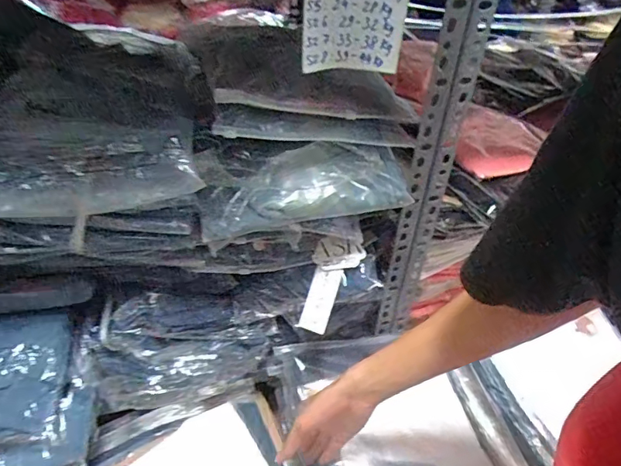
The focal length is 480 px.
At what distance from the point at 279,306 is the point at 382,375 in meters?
0.207

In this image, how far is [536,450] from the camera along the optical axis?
635 millimetres

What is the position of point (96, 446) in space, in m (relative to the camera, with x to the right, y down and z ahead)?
(-0.319, 0.317, 0.710)

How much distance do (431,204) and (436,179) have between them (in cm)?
3.8

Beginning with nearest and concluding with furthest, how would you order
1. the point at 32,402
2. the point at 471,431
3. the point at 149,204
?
the point at 149,204 → the point at 32,402 → the point at 471,431

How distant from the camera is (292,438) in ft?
1.862

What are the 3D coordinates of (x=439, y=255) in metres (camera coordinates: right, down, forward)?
(0.199, 0.035, 0.738)

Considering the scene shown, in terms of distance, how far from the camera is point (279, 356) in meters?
0.734

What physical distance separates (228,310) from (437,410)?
349 mm

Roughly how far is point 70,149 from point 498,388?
2.067 ft

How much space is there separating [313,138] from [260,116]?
6.3 centimetres

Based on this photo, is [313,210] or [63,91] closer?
[313,210]

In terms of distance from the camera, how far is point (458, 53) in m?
0.497

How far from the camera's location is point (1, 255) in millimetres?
547

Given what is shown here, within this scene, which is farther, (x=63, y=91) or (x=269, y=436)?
(x=269, y=436)

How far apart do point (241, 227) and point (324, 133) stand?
0.142 m

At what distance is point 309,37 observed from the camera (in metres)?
0.442

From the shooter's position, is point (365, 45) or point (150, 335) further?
point (150, 335)

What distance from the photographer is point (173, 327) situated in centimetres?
64.3

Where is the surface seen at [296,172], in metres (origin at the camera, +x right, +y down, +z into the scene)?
(-0.017, -0.070, 0.551)

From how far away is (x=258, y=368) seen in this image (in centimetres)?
74.9

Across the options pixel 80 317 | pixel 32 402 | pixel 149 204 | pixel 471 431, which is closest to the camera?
pixel 149 204

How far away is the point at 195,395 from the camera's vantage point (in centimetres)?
68.2
